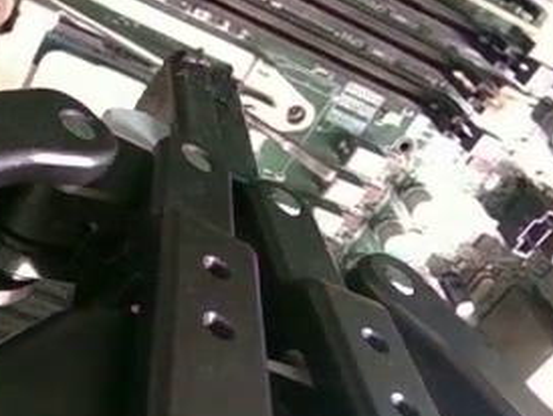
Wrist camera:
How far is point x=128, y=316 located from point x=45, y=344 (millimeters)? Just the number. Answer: 13
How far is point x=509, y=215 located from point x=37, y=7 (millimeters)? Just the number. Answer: 142
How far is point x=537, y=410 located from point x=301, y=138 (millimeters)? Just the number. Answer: 117
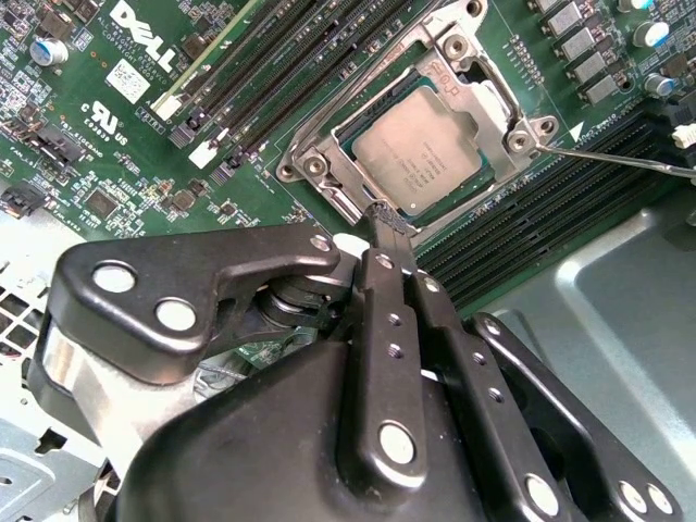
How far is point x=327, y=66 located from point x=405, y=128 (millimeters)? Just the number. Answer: 37
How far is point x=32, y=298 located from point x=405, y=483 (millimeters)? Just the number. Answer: 238
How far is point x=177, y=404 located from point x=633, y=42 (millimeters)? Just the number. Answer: 192
